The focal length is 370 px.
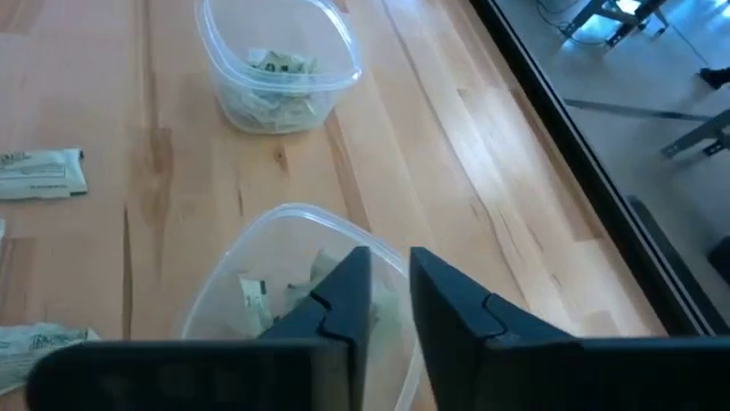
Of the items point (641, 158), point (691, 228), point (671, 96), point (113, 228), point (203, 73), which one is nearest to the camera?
point (113, 228)

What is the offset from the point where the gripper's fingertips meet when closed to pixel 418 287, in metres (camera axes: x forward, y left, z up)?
(-0.013, -0.004, -0.003)

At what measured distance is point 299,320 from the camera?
0.211 ft

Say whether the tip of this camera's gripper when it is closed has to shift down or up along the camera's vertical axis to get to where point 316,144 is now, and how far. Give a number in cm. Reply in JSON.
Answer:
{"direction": "up", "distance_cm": 5.8}

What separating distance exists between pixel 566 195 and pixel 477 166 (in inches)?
3.65

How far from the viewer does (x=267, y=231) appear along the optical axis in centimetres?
14.8

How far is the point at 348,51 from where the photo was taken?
0.23 meters

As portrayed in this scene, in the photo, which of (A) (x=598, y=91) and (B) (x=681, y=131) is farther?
(B) (x=681, y=131)

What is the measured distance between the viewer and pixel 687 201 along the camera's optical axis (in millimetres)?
2260

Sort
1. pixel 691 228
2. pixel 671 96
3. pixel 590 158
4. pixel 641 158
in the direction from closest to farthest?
pixel 590 158 < pixel 691 228 < pixel 641 158 < pixel 671 96

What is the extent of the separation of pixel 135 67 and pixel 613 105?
3066 mm

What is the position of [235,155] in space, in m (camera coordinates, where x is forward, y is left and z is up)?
(0.221, 0.075, 0.028)

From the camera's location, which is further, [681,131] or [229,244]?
[681,131]

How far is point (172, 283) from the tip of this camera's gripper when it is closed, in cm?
12.0

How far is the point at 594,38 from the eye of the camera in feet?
10.15

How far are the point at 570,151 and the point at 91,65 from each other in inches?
15.10

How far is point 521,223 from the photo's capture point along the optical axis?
0.937ft

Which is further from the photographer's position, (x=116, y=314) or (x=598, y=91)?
(x=598, y=91)

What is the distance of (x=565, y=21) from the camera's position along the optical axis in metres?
2.94

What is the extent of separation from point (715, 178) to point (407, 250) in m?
3.36

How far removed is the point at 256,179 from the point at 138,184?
60 mm

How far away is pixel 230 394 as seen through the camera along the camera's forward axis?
3.4 cm

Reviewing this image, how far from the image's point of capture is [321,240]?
157 millimetres

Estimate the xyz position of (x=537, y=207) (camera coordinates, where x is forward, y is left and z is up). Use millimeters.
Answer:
(302, -143, -3)

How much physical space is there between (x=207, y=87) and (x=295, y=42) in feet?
0.21

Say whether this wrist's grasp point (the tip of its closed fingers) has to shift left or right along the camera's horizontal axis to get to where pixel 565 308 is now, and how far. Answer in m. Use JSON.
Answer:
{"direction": "right", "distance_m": 0.131}

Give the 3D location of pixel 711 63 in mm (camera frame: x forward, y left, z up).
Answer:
(3549, -3357, 1343)
